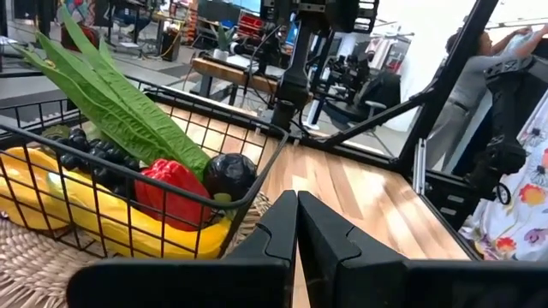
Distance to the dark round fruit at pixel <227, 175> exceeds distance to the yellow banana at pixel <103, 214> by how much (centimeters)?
5.5cm.
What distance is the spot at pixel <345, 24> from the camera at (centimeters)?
44.4cm.
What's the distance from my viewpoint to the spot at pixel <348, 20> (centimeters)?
44.0cm.
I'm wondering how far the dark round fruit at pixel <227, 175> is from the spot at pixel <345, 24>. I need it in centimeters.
31.9cm.
